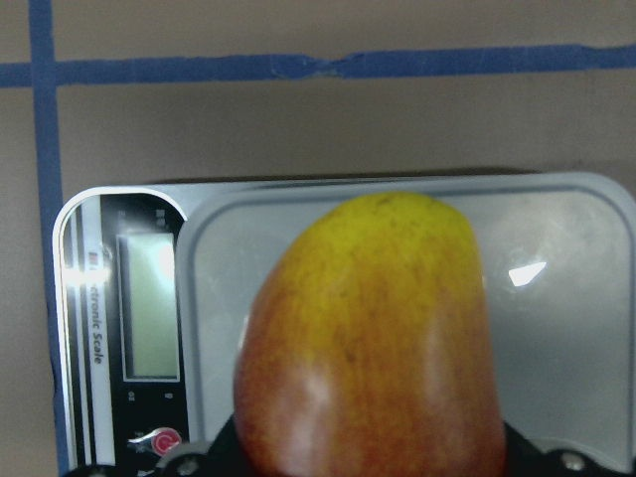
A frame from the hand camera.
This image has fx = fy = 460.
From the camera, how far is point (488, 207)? Roughly 144 mm
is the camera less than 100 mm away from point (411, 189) No
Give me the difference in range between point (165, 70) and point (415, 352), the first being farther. Roughly 74 mm
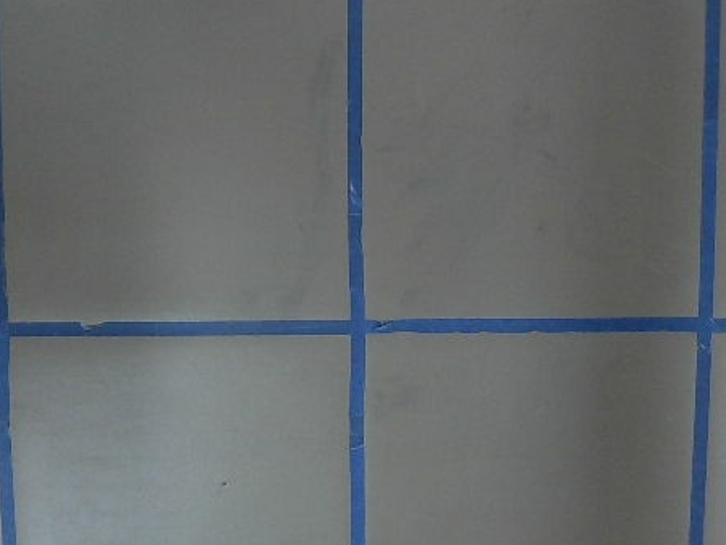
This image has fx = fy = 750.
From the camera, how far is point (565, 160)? Roughly 516 mm
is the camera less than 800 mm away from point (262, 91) Yes
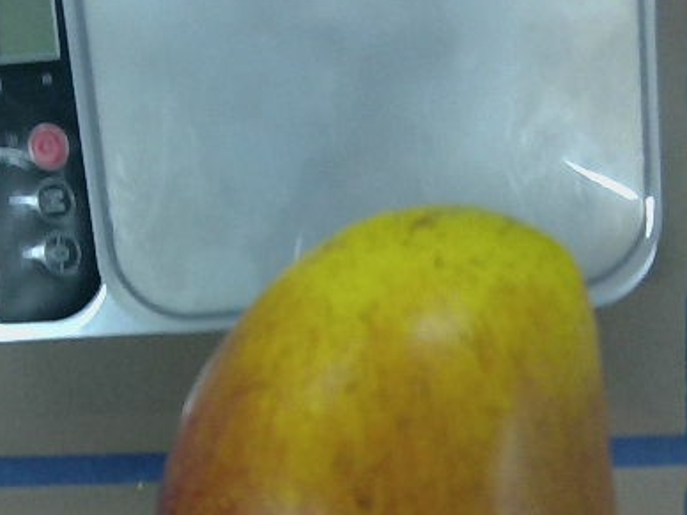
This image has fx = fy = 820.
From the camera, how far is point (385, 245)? Roughly 132 mm
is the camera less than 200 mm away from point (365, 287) Yes
